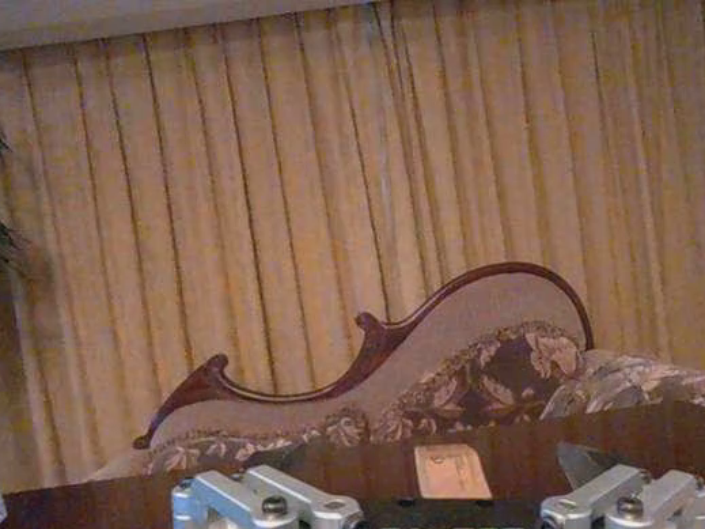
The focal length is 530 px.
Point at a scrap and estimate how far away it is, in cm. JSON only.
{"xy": [453, 476], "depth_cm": 50.8}
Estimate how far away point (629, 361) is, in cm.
158.6
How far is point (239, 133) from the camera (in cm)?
239.4
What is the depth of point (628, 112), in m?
2.446
